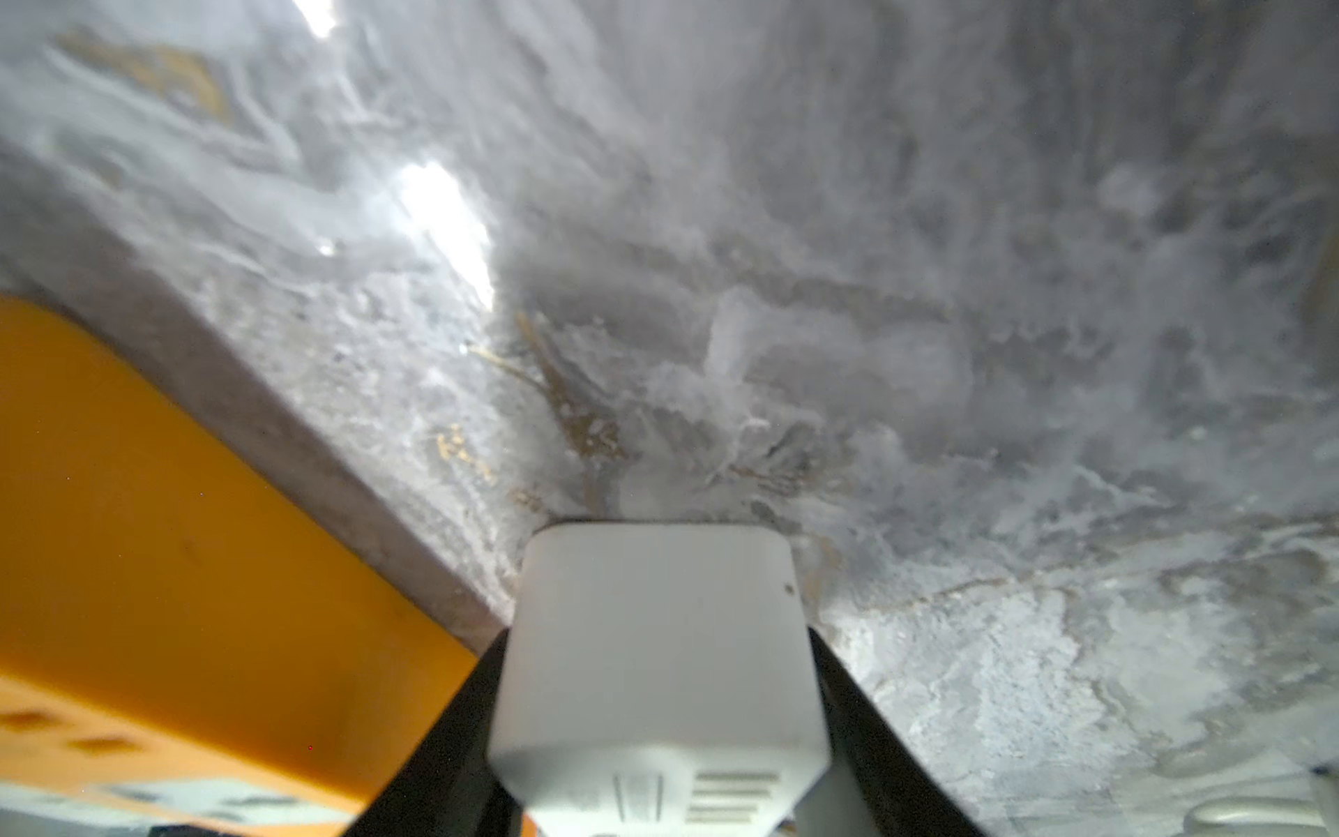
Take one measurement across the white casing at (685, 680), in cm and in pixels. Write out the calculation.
Actual size ≈ 4.6 cm
Edge pixels: (501, 680), (816, 680)
Size in pixels = 816 − 501 = 315 px
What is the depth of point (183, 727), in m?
0.062
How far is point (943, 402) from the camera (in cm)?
6.5
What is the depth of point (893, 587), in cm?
9.6
